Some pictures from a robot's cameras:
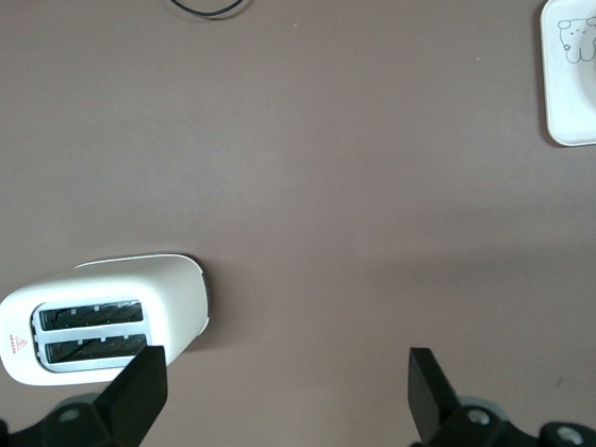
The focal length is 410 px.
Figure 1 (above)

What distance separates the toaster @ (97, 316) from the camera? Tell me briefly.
Roughly 52.7 centimetres.
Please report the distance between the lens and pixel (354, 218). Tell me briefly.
Pixel (354, 218) sits about 63.1 centimetres away.
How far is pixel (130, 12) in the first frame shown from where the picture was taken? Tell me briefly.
Somewhere near 63.0 centimetres.
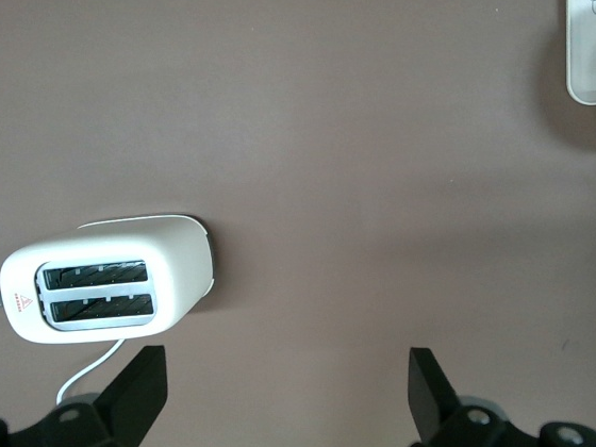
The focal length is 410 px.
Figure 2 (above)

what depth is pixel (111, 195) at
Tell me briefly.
About 64.8 centimetres.
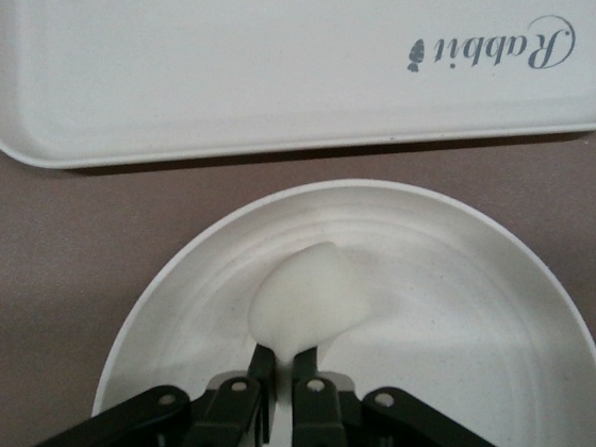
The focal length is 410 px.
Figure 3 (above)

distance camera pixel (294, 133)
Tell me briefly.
The depth is 18.5 centimetres.
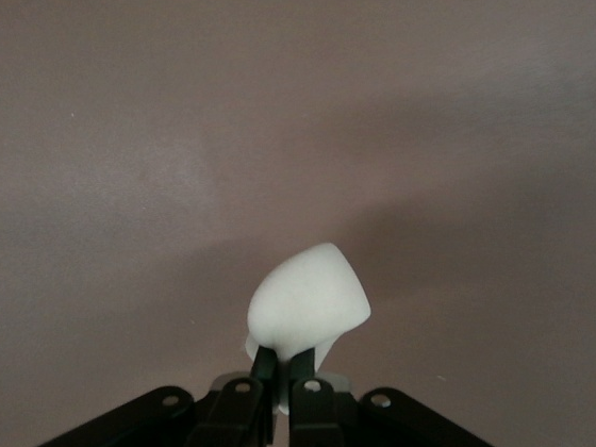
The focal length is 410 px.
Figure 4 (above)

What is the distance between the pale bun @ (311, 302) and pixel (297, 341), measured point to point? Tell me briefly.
Just about 1.5 centimetres.
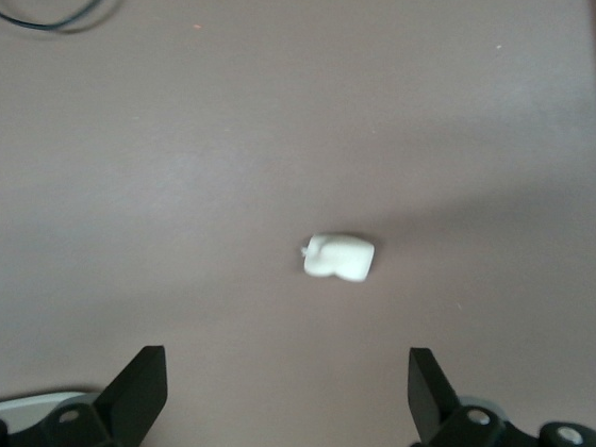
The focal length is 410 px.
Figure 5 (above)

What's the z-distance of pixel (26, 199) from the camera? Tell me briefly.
The depth is 42.4 centimetres.
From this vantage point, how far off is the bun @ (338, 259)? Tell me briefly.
The depth is 39.4 centimetres.
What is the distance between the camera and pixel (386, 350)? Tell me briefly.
Depth: 41.5 centimetres.
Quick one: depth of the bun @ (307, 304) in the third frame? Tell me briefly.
The camera is 15.5 centimetres from the bun @ (307, 304) in the third frame.
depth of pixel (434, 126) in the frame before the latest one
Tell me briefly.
It's roughly 24.1 centimetres from the lens.
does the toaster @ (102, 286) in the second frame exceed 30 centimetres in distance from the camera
Yes.
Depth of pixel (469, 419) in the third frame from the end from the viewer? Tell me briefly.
17.2 centimetres, roughly.
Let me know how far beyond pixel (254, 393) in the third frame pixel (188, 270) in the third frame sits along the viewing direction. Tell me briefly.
Just about 4.2 centimetres.
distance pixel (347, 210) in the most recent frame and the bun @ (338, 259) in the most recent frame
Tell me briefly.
~4.8 centimetres
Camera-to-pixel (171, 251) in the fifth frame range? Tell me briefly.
Its depth is about 41.9 centimetres.
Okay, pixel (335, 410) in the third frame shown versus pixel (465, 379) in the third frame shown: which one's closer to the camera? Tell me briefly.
Going with pixel (335, 410) in the third frame shown.
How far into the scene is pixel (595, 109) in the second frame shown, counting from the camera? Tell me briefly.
Its depth is about 56.8 centimetres.
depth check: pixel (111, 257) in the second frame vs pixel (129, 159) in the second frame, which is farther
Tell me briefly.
Pixel (129, 159) in the second frame is the farther one.
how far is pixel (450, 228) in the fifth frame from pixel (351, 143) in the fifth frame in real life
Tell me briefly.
Around 12.5 centimetres.
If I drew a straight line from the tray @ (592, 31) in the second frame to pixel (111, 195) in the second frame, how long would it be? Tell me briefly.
Close to 74.0 centimetres.
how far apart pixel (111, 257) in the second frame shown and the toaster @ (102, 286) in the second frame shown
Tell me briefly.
They're about 4.4 centimetres apart.
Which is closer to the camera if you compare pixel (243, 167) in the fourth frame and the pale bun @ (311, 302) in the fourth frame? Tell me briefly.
The pale bun @ (311, 302) in the fourth frame is nearer.
